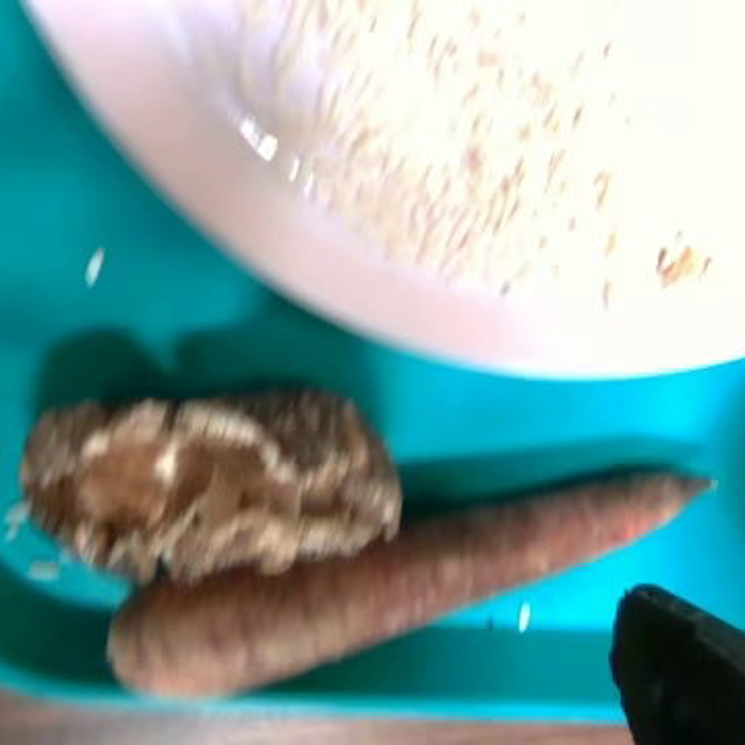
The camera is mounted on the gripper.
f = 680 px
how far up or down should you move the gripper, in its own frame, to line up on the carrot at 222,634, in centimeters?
2.8cm down
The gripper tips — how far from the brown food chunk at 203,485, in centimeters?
3.3cm
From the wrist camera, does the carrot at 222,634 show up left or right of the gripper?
left
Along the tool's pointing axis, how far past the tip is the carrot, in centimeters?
2.1cm
